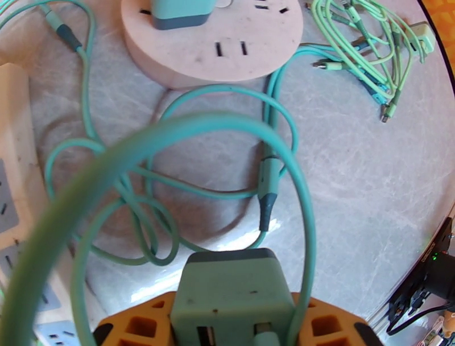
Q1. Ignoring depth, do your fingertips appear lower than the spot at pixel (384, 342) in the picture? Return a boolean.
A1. False.

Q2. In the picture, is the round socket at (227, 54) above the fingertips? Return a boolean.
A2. True.

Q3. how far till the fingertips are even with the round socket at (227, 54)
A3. 0.055 m.

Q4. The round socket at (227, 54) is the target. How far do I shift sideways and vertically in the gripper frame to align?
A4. Left 0.003 m; up 0.091 m.

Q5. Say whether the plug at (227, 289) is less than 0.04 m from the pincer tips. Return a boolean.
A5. True

